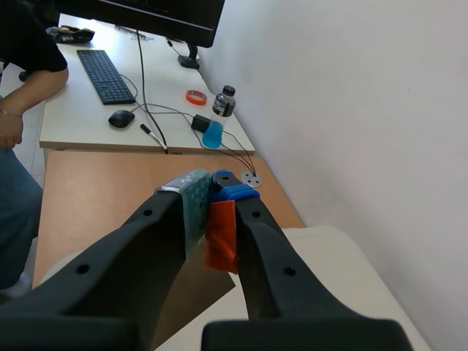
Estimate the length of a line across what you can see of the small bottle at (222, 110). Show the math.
Actual size ≈ 22.5 cm
Edges: (209, 147), (231, 86)
Apparent size = √((231 - 209)² + (147 - 86)²) = 65 px
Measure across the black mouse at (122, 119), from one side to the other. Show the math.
Actual size ≈ 6.1 cm
Edges: (115, 112), (128, 125)
Apparent size = √((128 - 115)² + (125 - 112)²) = 18 px
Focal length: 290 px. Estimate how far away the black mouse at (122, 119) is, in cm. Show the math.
Depth = focal length × actual size / apparent size = 290 × 6.1 / 18 = 98.3 cm
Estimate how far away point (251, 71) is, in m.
1.15
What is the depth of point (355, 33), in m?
0.72
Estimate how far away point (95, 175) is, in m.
0.76
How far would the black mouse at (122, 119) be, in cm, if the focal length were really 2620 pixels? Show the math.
Depth = focal length × actual size / apparent size = 2620 × 6.1 / 18 = 887.9 cm
